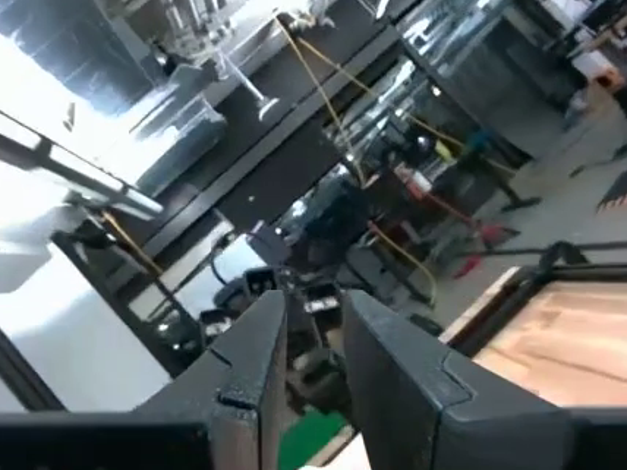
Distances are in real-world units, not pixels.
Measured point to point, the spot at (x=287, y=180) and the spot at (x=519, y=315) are 3.83 m apart.
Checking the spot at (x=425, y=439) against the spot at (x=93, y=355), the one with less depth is the spot at (x=425, y=439).
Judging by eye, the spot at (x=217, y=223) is 4.42 m from the camera.
